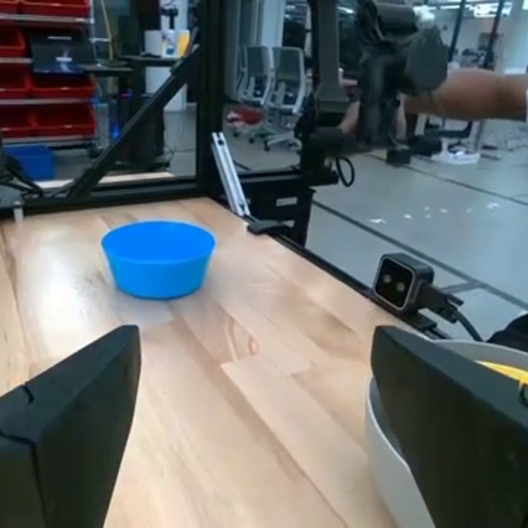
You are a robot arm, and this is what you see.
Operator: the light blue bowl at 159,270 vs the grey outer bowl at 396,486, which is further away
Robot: That's the light blue bowl.
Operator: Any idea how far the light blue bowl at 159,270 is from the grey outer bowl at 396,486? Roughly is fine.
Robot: Best guess: 29 centimetres.
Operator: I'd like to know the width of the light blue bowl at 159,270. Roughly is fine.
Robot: 10 centimetres, roughly.
